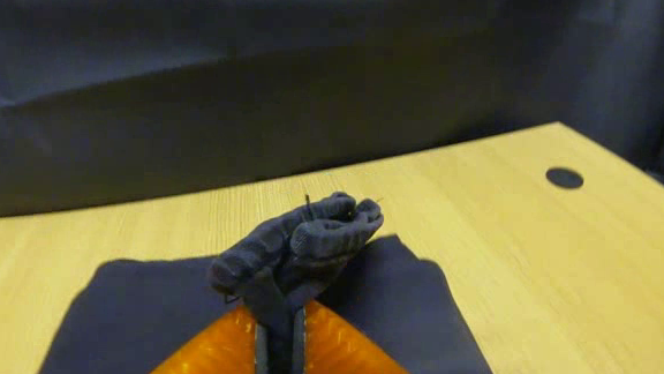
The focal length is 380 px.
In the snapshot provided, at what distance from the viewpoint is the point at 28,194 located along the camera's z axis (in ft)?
1.21

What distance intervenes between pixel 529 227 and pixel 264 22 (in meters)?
0.36

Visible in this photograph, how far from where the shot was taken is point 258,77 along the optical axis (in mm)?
366

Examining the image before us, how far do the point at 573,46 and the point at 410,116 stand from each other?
0.33 metres

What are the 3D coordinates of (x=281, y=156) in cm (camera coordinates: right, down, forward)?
(-6.0, -4.2, 44.0)

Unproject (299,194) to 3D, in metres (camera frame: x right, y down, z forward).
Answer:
(-0.038, 0.010, 0.434)

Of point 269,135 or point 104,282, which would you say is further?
point 269,135

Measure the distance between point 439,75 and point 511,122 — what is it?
175 millimetres

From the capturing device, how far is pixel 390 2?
347mm

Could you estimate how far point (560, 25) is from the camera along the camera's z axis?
0.43 metres

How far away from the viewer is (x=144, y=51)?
31.1 centimetres

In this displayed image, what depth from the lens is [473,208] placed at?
15.11 inches

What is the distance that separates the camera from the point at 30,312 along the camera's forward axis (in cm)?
25.5

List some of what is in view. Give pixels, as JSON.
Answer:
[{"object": "jeans", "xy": [303, 246]}]

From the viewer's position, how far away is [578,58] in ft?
1.55

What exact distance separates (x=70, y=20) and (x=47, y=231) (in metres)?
0.30
